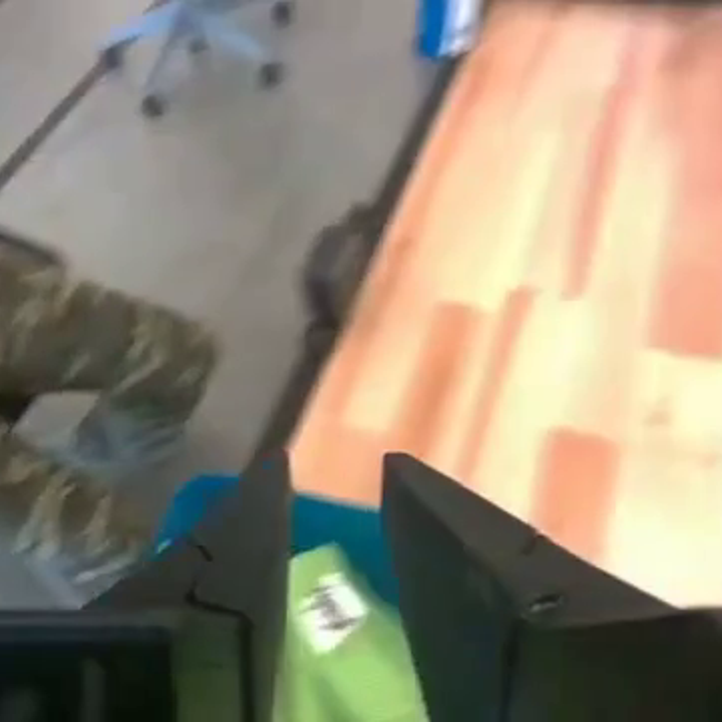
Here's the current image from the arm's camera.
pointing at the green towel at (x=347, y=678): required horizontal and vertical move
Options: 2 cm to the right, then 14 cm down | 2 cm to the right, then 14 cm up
2 cm to the right, then 14 cm down
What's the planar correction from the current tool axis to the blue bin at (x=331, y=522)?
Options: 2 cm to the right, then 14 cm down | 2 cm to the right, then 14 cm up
2 cm to the right, then 14 cm down
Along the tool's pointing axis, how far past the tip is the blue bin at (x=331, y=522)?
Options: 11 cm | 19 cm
19 cm
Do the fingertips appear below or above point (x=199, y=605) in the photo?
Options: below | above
above
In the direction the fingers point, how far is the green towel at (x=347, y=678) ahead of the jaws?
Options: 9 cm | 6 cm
9 cm
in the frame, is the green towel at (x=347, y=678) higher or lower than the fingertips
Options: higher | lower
lower
